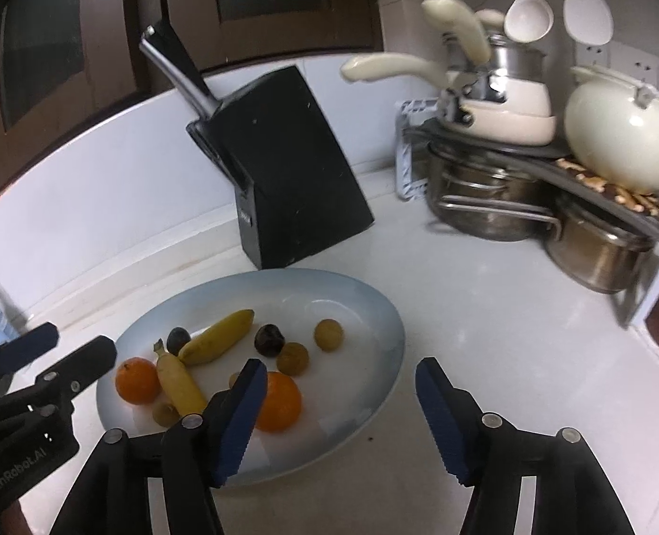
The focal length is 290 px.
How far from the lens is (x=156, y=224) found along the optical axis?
0.363 meters

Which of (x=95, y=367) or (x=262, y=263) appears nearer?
(x=95, y=367)

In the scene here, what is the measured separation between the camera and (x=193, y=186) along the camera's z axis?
36.3 centimetres

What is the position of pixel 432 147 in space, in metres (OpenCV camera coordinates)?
(0.143, -0.171, 0.370)

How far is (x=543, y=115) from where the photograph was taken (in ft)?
0.826

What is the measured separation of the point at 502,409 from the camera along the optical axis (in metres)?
0.179

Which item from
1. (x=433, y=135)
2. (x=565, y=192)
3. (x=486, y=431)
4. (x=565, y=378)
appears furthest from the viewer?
(x=433, y=135)

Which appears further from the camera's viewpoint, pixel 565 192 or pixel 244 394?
pixel 565 192

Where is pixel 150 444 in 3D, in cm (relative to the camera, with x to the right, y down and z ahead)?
(-5.4, 5.1, 6.2)

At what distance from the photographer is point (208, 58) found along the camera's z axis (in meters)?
0.322

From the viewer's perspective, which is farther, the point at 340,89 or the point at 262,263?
the point at 340,89

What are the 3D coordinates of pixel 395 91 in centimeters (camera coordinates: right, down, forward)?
(10.5, -29.1, 41.0)

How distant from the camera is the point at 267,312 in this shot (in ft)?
0.973

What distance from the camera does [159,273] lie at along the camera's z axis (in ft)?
1.264

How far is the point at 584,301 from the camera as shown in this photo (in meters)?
0.243

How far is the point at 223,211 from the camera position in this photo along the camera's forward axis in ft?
1.311

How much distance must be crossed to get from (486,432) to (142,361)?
271mm

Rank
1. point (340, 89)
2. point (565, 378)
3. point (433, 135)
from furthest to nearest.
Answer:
point (340, 89) > point (433, 135) > point (565, 378)

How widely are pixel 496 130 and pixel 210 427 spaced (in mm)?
374

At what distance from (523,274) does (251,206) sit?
32.6 cm

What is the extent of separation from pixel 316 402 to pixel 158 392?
0.151 meters

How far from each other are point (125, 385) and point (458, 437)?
263 mm

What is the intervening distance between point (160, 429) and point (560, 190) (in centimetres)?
48.8
